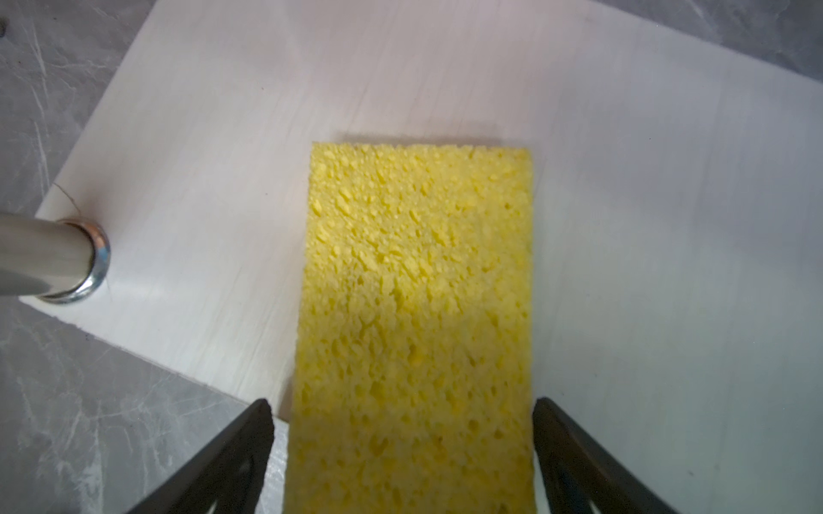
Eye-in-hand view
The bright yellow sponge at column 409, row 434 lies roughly 1.2 centimeters from the fingertips.
